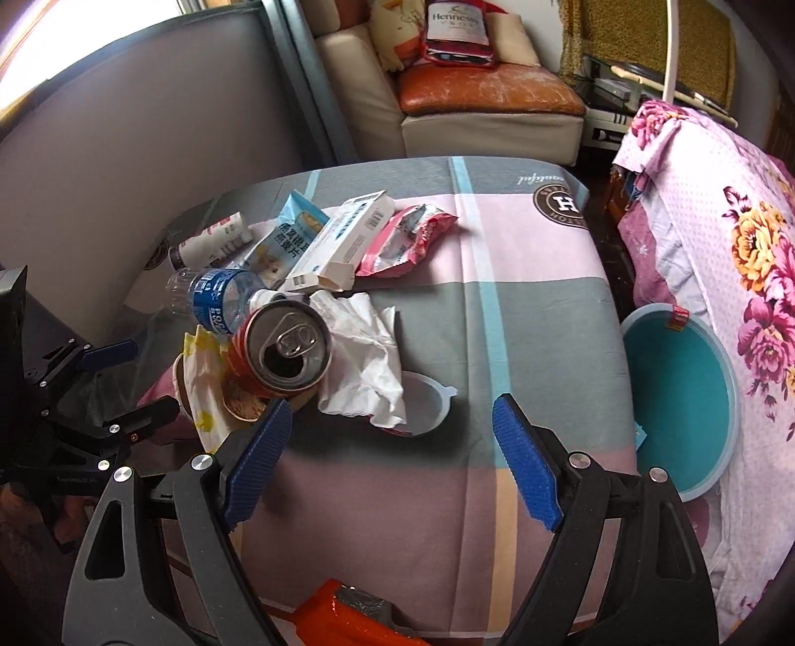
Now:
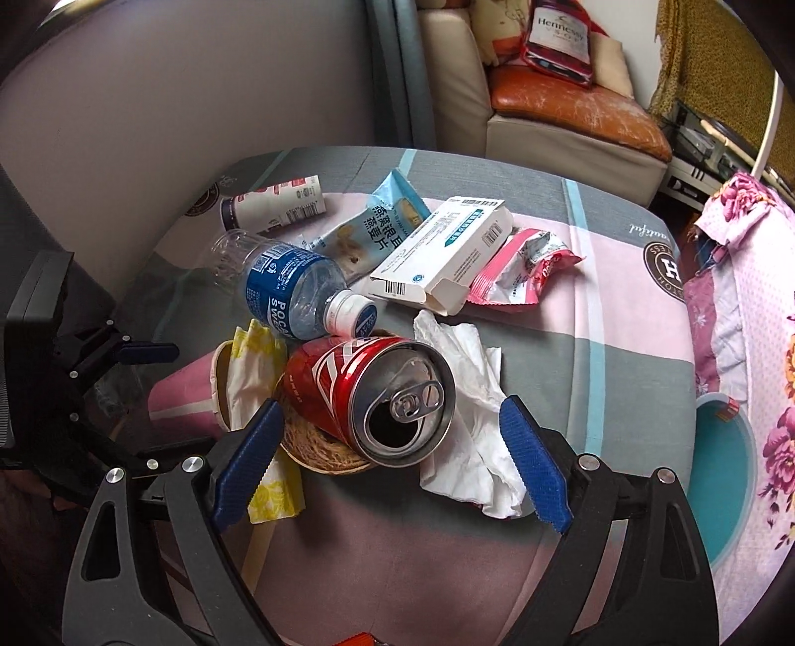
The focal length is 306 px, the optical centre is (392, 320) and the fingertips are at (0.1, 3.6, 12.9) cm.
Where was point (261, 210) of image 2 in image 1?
[200, 250]
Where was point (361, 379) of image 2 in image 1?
[251, 333]
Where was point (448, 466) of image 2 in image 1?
[340, 392]
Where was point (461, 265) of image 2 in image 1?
[348, 250]
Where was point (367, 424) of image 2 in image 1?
[263, 363]
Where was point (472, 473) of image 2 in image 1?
[361, 395]
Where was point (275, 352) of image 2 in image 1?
[219, 348]
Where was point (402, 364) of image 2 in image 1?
[281, 318]
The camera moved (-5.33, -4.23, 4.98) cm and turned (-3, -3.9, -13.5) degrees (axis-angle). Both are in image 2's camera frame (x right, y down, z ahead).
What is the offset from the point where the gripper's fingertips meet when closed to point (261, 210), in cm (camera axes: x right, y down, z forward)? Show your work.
Same point in image 1: (200, 250)
Lens distortion: too large to triangulate
Depth by eye: about 27.7 cm
Right of the camera: about -13.3 cm
Down from the camera: about -11.2 cm
From the fingertips = (right, down, depth) - fingertips = (-13.3, -11.2, 27.7) - (0.1, 3.6, 12.9) = (-13.4, -14.8, 14.8) cm
Between the fingers? no
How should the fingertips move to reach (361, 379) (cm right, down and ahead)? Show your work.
Same point in image 1: (251, 333)
Lens distortion: small
With the camera's turn undone = (251, 333) rotated by (3, 3.9, 13.5) degrees = (278, 287)
Parallax in y = 287 - 379 = -92 px
Pixels from centre = 287 - 320 = -33 px
Depth = (focal length * move down - pixels from centre * move ahead) / parallax = (306 * (-4.23) - (-33) * 4.98) / (-92) = (-1294.38 - (-164.34)) / (-92) = -1130.04 / (-92) = 12.3 cm
Right of the camera = (x - centre x) * depth / focal length = (361 - 392) * 12.3 / 306 = -1.2 cm
Down from the camera = (y - centre y) * depth / focal length = (379 - 320) * 12.3 / 306 = 2.4 cm
From the fingertips = (right, down, depth) - fingertips = (-1.2, 2.4, 12.3) - (0.1, 3.6, 12.9) = (-1.3, -1.2, -0.6) cm
Between the fingers? maybe
